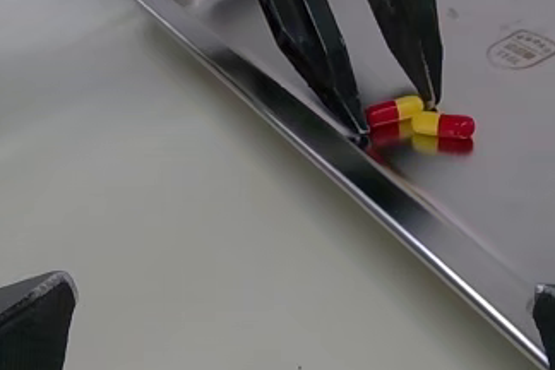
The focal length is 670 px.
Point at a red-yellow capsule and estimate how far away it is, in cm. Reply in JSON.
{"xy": [396, 110], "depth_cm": 21.2}
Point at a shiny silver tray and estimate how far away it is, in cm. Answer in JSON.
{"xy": [506, 233], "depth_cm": 17.9}
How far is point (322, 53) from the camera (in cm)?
21.0
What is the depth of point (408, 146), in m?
0.210
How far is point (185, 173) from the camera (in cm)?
22.8
